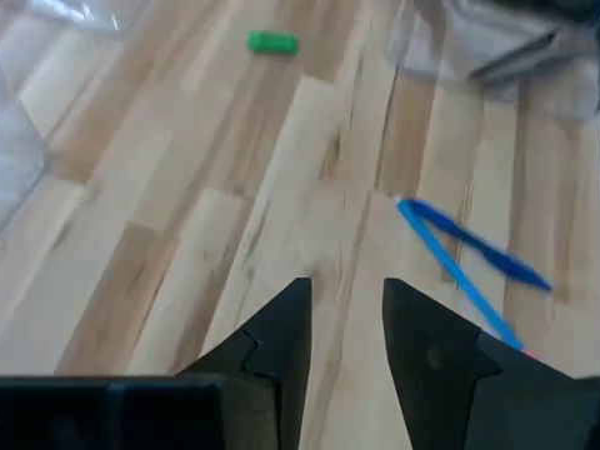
### For point (394, 359) and point (485, 191), whose distance to the camera is larger?
In this photo, of point (394, 359) and point (485, 191), the more distant one is point (485, 191).

### How far is point (428, 274) from where the picture was taken?
In camera coordinates, point (428, 274) has a depth of 327 mm.

### What is the depth value of point (545, 140)?
The depth of point (545, 140) is 393 mm.

### closer one? point (73, 324) / point (408, 179)
In this photo, of point (73, 324) and point (408, 179), the one closer to the camera is point (73, 324).

### how far point (485, 191) from point (408, 179)
The distance from point (485, 191) to point (408, 179) is 74 mm.

### What's the depth of point (369, 276) in this frame?
In this image, the depth of point (369, 276) is roughly 322 mm.

